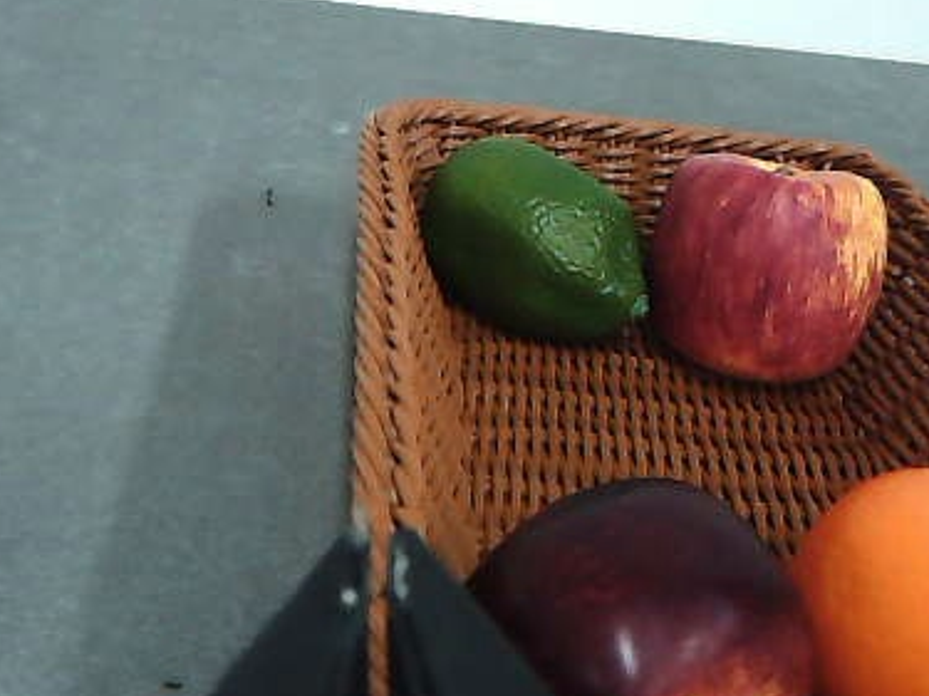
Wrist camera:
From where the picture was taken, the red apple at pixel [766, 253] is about 0.33 m away.
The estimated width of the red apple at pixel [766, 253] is 0.07 m.
